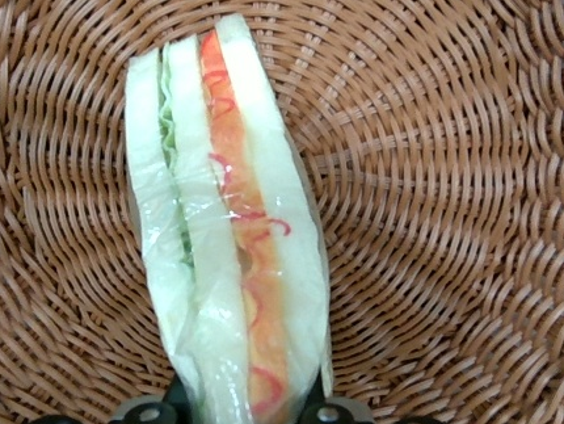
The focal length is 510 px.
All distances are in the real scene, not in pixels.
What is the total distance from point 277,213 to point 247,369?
0.144 feet

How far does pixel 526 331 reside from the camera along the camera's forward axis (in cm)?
19.8

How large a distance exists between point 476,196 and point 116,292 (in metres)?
0.16

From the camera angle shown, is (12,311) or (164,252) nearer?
(164,252)

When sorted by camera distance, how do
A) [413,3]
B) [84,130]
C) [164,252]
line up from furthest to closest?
[84,130], [413,3], [164,252]

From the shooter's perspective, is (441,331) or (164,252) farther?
(441,331)

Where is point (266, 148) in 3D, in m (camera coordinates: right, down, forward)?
(-0.004, -0.019, 0.154)

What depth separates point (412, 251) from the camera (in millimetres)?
215

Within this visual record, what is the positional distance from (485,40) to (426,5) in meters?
0.03

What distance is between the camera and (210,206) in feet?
0.48

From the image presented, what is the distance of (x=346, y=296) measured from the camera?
22.3 centimetres

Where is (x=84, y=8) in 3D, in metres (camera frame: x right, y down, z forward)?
(-0.078, -0.081, 0.202)

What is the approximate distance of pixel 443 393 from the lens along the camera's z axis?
213mm

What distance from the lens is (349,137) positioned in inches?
8.14

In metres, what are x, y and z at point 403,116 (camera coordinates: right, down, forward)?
(0.048, -0.038, 0.202)

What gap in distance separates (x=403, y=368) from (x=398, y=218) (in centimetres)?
7.0

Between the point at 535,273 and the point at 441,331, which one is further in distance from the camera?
the point at 441,331

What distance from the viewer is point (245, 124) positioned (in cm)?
15.7

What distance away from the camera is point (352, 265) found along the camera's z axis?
219 mm

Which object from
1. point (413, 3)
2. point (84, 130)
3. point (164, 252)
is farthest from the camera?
point (84, 130)

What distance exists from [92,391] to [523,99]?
221 millimetres

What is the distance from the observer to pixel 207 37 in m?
0.17

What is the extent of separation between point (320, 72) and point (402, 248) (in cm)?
8.0
